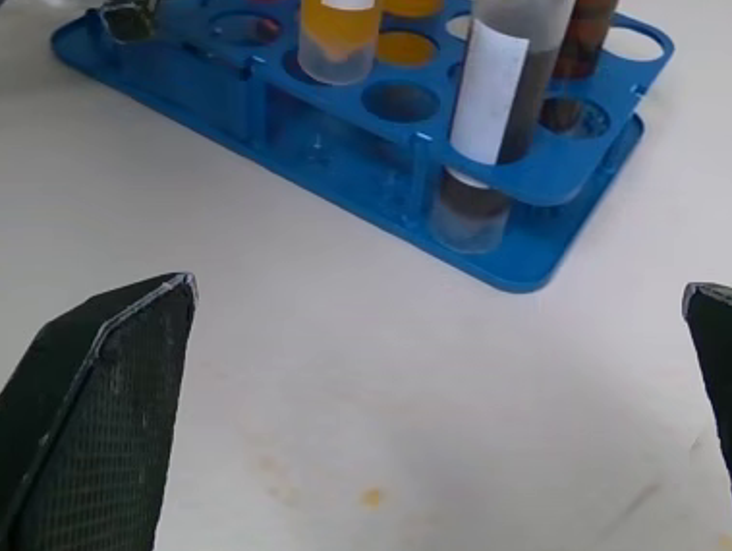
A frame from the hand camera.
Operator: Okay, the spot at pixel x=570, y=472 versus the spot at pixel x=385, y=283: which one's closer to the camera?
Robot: the spot at pixel x=570, y=472
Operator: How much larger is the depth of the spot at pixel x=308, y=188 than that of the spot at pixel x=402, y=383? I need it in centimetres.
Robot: 5.4cm
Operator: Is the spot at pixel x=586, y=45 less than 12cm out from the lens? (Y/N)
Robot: N
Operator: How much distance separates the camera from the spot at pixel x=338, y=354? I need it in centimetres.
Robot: 25.2cm
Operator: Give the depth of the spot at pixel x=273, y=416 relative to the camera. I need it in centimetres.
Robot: 23.3cm
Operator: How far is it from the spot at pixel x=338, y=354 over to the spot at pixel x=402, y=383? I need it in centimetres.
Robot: 2.3cm
